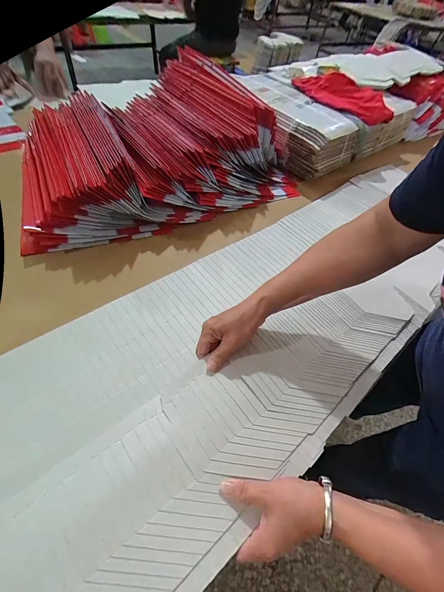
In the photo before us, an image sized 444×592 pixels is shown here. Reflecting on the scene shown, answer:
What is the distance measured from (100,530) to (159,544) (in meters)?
0.063

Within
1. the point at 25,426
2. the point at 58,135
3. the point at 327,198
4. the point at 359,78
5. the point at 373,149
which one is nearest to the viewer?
the point at 25,426

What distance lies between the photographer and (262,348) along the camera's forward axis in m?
0.403

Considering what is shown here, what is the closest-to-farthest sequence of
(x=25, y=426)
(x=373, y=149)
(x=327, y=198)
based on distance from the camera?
1. (x=25, y=426)
2. (x=327, y=198)
3. (x=373, y=149)

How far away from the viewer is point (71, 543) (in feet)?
0.862

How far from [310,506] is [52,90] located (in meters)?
1.391

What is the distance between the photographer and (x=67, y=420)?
348 millimetres

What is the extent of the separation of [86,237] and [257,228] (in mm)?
388

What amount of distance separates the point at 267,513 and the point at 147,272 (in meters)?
0.422

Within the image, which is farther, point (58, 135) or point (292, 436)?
point (58, 135)

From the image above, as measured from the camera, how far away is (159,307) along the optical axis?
1.526ft

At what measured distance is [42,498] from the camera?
284 millimetres

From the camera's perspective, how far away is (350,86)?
830 millimetres

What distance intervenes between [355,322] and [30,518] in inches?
19.72

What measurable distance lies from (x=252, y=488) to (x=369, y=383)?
0.243 m

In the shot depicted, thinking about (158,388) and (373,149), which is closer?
(158,388)

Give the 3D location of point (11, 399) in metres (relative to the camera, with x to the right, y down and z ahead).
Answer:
(-0.295, 0.145, 0.371)

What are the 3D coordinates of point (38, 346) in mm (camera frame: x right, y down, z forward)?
(-287, 78, 413)

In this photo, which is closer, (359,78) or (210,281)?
(210,281)

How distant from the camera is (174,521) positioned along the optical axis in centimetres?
28.5

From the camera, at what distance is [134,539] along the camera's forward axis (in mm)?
271

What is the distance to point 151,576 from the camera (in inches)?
10.23

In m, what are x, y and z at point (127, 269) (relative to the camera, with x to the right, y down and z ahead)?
(-0.187, -0.052, 0.523)
